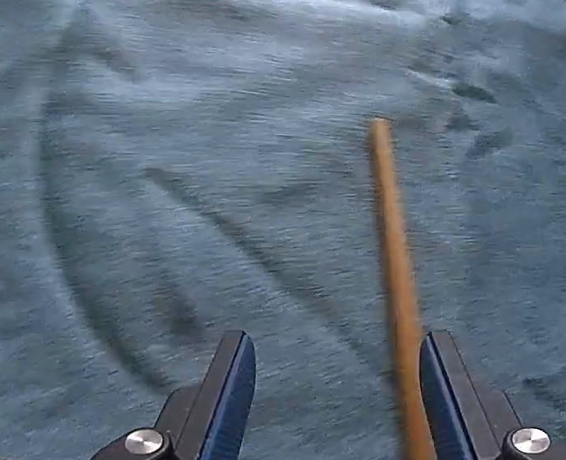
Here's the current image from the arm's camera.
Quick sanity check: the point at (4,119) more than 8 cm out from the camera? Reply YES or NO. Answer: YES
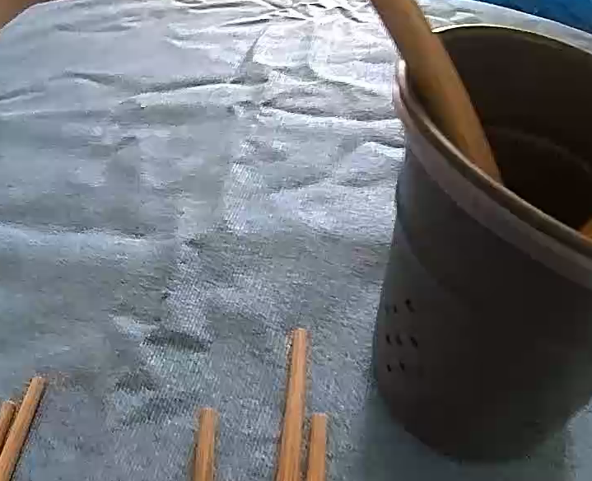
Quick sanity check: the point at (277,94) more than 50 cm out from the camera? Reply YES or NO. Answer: NO
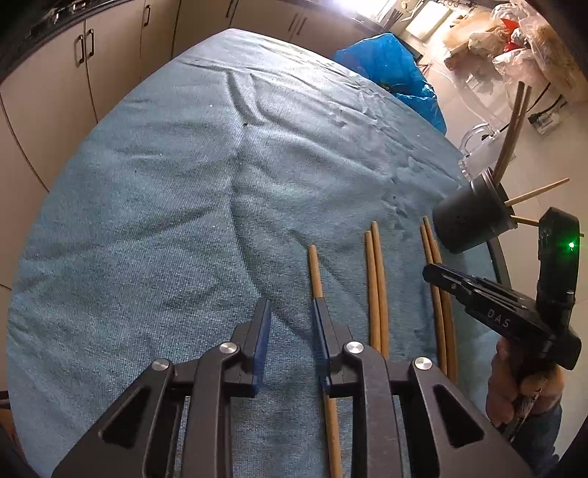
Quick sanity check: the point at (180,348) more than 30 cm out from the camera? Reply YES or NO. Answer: NO
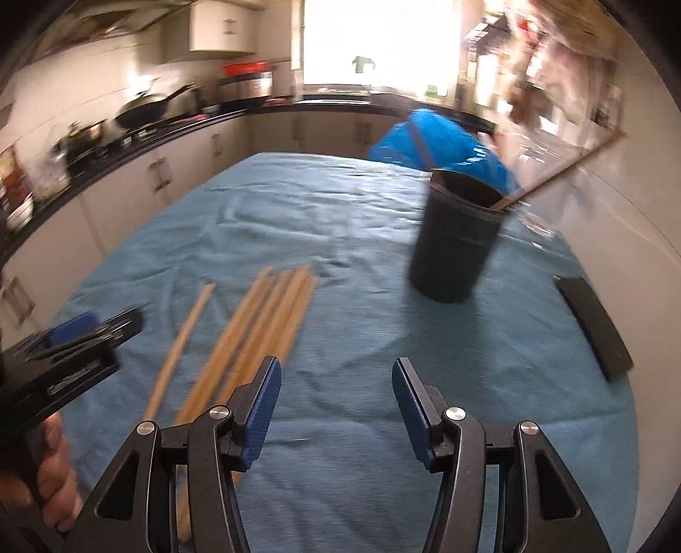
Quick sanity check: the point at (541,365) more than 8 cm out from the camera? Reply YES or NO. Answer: YES
